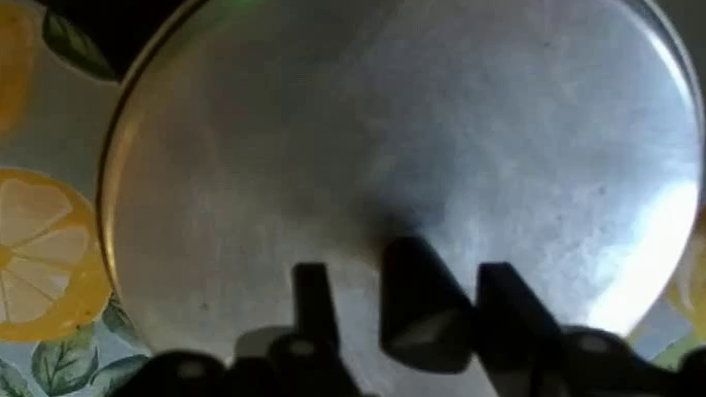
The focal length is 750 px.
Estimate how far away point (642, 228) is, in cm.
18.9
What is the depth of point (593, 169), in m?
0.180
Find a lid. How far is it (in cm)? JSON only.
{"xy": [422, 80], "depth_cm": 16.6}
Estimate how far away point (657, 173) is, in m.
0.183
